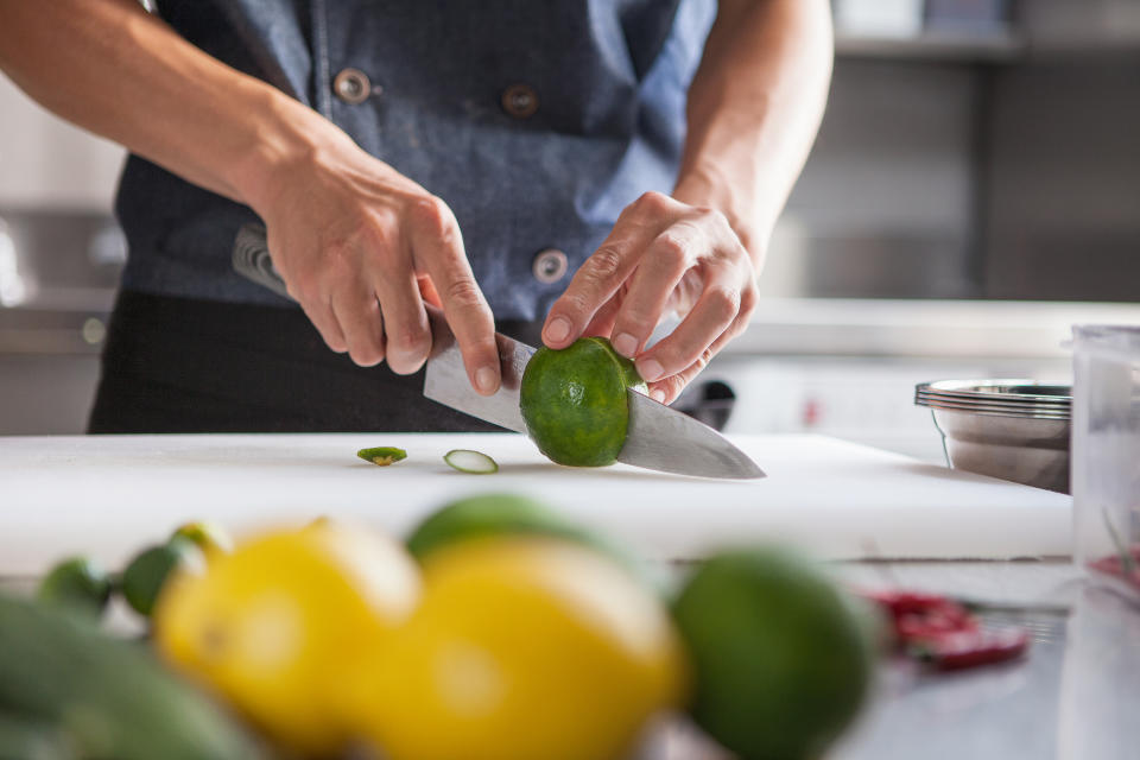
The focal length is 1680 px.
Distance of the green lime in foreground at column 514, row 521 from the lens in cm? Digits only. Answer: 51.3
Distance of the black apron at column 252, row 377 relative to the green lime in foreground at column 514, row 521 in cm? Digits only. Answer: 53.8
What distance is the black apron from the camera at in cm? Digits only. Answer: 101.9
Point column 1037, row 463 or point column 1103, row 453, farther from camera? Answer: point column 1037, row 463
